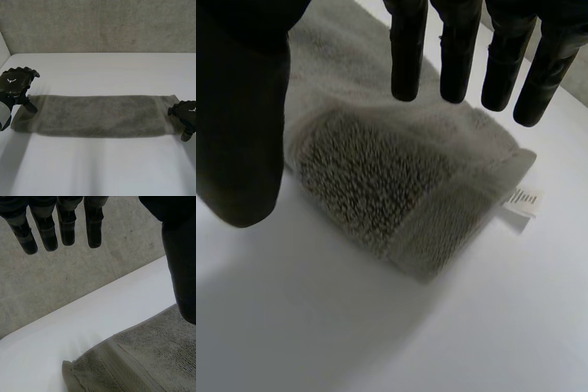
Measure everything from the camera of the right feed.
camera depth of the small white label at (522, 199):
375 mm
the spot at (239, 255) depth (from camera):
255 mm
Euclidean the small white label at (522, 199)–the spot at (536, 317):
134 mm
the spot at (239, 255)–the spot at (277, 290) distance:
42 mm
the spot at (313, 307) z-depth:
251 mm
additional distance the spot at (536, 317) beyond the spot at (277, 290):
53 mm
larger camera distance the spot at (552, 219) or the spot at (516, 280):
the spot at (552, 219)
